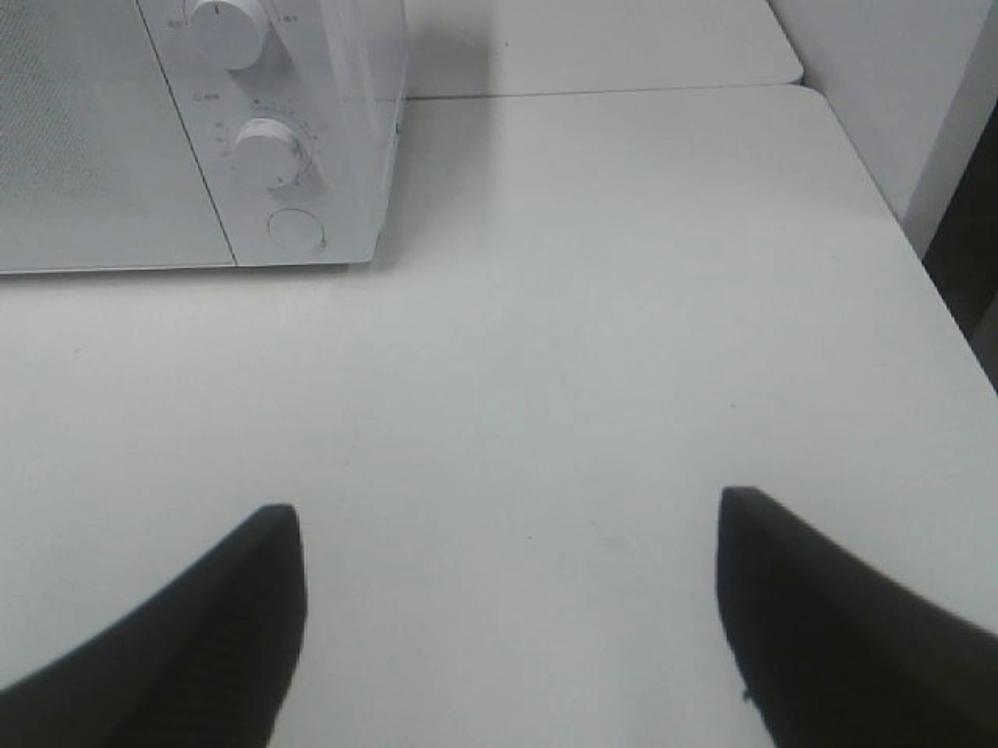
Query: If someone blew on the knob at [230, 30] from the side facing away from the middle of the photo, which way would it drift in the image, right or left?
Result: right
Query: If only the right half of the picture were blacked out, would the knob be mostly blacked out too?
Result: no
